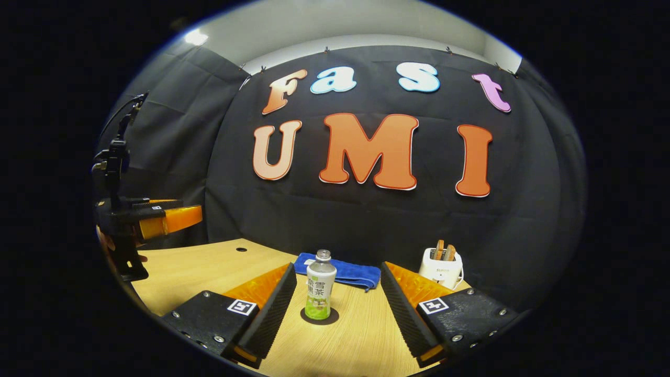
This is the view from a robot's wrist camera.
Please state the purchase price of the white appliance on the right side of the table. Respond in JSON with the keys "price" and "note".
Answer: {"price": null, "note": "The purchase price cannot be determined from the photo."}
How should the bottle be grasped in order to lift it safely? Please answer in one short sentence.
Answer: Grip the bottle evenly around the middle of its body and keep it upright while lifting.
How much distance lies between the white toaster at <441, 264> and the wooden table at <209, 267>, point to point?
Answer: Roughly 29.6 inches in a straight line.
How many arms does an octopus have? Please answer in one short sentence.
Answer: An octopus has eight arms.
i need the depth for the surface at <331, 302>
Answer: About 15.0 inches.
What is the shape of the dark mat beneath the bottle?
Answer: Round and flat.
Determine whether the surface at <253, 304> is positioned farther from the camera than the white toaster at <441, 264>. Yes or no?
Answer: No
